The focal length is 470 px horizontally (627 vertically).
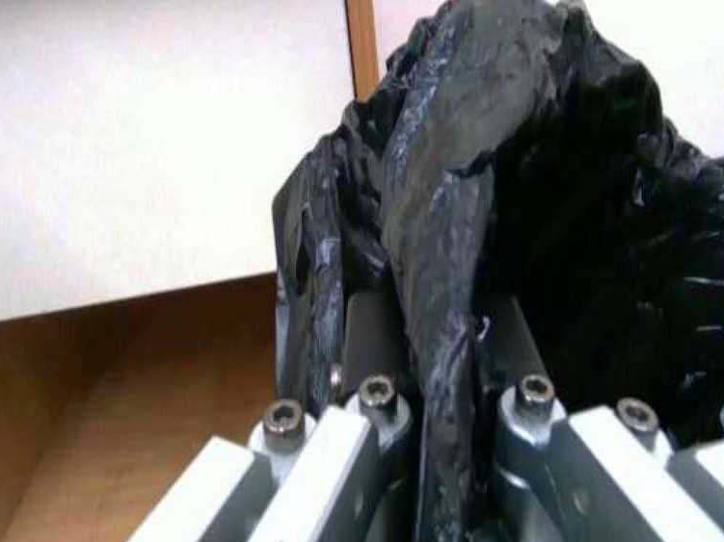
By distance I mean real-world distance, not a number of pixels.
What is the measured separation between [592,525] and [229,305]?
58.3 cm

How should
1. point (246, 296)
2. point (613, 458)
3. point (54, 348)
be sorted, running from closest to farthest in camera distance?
point (613, 458)
point (54, 348)
point (246, 296)

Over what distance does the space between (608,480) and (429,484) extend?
32mm

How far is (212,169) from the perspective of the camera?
249 mm

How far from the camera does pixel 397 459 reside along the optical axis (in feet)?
0.30

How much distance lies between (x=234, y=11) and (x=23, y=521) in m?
0.44

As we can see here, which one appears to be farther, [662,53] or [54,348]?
[662,53]

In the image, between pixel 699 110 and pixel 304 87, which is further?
pixel 699 110

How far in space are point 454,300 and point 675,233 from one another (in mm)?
129

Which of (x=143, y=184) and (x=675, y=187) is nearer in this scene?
(x=675, y=187)

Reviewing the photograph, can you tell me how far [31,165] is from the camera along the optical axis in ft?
0.79

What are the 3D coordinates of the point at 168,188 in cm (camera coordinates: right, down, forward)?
(-10.2, -3.3, 25.2)

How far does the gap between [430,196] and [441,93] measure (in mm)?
24

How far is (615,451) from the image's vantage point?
7.4 centimetres

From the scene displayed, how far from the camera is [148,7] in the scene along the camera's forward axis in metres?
0.21

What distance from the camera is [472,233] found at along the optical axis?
0.330 feet

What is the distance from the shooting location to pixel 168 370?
557 mm

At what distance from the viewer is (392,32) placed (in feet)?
2.02

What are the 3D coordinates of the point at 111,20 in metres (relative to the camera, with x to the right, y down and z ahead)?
(-0.113, -0.085, 0.217)

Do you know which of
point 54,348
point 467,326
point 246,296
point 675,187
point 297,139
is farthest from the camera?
point 246,296

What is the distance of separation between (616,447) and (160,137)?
9.00 inches

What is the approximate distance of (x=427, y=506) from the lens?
89 millimetres

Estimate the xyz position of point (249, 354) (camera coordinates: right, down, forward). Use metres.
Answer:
(-0.132, 0.074, 0.555)
